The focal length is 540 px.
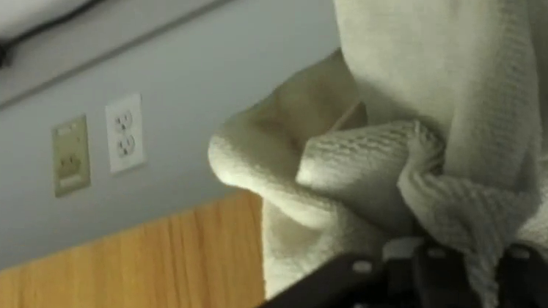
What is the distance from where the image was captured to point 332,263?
4.76 inches

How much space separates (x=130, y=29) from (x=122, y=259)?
26.66 inches

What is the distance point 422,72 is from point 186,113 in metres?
0.684

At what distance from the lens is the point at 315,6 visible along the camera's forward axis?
747mm

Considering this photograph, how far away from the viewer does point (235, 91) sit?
2.551 feet

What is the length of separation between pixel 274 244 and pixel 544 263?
78 millimetres

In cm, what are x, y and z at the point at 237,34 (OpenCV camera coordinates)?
(-5.2, -17.5, 79.9)

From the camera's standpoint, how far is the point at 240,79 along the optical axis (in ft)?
2.549

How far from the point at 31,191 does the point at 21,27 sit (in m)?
0.288

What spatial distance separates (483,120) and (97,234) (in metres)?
0.778

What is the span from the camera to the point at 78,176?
88.6 cm

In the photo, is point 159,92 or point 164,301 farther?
point 159,92

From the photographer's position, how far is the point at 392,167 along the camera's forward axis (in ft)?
0.481

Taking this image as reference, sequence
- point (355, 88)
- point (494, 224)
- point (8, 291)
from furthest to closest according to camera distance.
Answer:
1. point (8, 291)
2. point (355, 88)
3. point (494, 224)

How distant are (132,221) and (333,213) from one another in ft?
2.288

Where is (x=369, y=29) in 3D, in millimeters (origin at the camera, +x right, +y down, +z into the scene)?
(28, -36, 153)

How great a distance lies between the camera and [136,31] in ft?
2.952

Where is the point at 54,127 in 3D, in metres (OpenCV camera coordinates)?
(-0.357, -0.044, 0.942)

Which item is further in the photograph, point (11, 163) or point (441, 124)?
point (11, 163)

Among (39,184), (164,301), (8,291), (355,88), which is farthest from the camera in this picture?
(39,184)

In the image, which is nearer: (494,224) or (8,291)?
(494,224)

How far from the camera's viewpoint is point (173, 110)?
824mm

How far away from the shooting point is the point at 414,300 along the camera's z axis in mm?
111
